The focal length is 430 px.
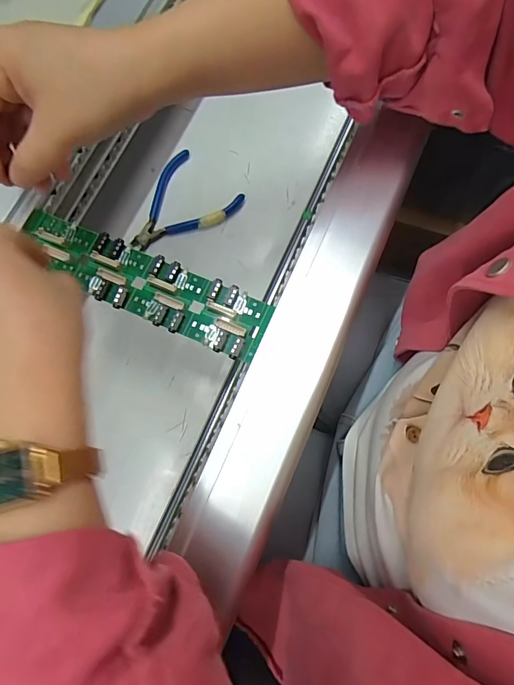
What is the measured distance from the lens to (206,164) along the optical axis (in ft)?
1.43

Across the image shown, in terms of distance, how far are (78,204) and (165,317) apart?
0.14 m

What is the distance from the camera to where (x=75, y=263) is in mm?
292

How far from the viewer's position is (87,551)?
0.474ft

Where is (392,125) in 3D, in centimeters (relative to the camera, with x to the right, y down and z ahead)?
(9.2, -14.7, 29.1)

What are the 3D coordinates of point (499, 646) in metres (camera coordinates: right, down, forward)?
(0.092, 0.116, 0.171)

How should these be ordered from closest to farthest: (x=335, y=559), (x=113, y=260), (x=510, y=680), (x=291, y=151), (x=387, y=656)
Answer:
(x=510, y=680)
(x=387, y=656)
(x=113, y=260)
(x=335, y=559)
(x=291, y=151)

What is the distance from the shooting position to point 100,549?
15.0 cm

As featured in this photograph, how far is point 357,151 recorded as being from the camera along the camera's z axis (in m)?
0.30

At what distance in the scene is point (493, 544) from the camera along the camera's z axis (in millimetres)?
183

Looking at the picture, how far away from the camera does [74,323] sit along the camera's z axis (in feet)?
0.60

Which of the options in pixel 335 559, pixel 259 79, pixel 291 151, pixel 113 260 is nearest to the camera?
pixel 259 79

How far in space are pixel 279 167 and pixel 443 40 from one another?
9.32 inches

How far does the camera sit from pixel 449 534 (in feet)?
0.65

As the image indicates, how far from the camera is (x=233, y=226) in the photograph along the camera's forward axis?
16.36 inches

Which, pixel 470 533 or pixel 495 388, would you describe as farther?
pixel 495 388

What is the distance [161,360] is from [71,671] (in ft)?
0.88

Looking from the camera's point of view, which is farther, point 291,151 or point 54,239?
point 291,151

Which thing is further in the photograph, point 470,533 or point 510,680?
point 470,533

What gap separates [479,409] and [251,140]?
33.5 cm

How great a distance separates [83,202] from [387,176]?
0.23 meters

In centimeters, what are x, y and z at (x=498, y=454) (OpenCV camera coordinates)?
(10.9, 5.1, 20.0)

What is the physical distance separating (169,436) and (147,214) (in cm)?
21.1
